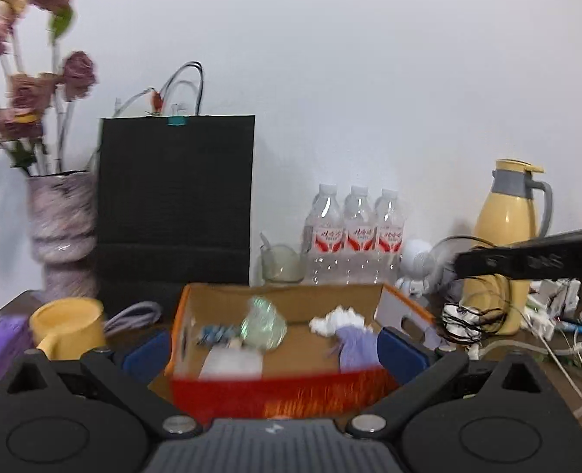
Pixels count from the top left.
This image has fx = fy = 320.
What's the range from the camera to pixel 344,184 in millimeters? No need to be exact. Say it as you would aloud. six hundred thirteen millimetres
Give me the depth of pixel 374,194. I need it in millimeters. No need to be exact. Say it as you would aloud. six hundred twenty-seven millimetres
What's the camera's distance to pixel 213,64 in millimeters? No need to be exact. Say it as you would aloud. five hundred twenty-one millimetres
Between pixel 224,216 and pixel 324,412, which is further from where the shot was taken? pixel 224,216
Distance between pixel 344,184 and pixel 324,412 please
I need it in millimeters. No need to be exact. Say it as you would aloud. four hundred twenty-eight millimetres
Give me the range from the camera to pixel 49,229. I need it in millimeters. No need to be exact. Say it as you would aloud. four hundred fifteen millimetres
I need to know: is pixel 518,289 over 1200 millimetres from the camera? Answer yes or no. no
